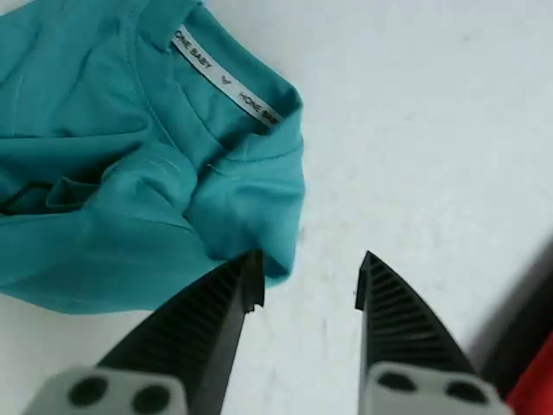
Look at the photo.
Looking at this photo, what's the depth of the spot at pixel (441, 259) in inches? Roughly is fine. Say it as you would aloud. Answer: Nine inches
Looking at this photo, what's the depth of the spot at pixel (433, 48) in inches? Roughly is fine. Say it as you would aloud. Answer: Eight inches
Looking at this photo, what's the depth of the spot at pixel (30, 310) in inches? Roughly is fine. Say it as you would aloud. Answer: Nine inches
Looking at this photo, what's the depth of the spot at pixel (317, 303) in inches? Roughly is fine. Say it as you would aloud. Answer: Nine inches
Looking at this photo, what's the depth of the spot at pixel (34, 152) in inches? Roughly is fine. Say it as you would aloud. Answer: Eight inches
